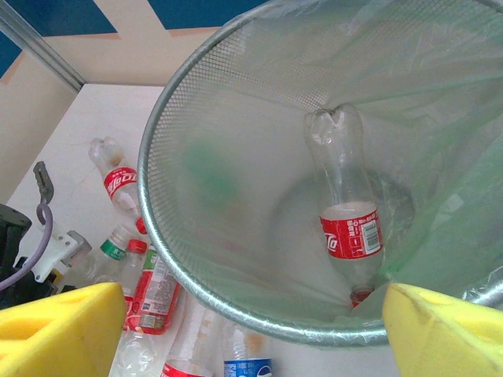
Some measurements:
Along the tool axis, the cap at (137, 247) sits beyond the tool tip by 32 cm.
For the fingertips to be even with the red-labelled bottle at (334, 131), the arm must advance 24 cm.
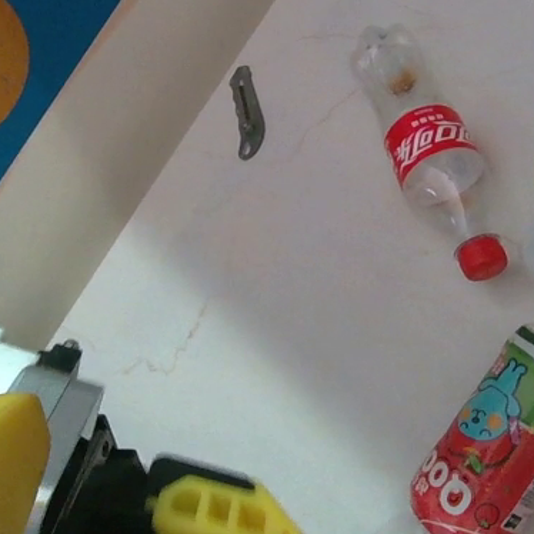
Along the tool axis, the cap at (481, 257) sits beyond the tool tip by 24 cm.
